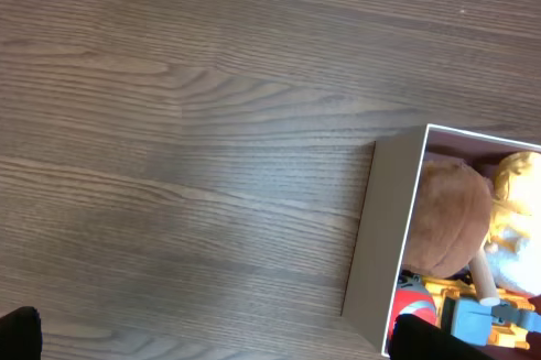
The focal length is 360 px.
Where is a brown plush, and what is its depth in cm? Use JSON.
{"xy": [451, 219], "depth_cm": 29.7}
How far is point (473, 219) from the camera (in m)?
0.298
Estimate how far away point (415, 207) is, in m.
0.311
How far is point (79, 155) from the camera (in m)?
0.373
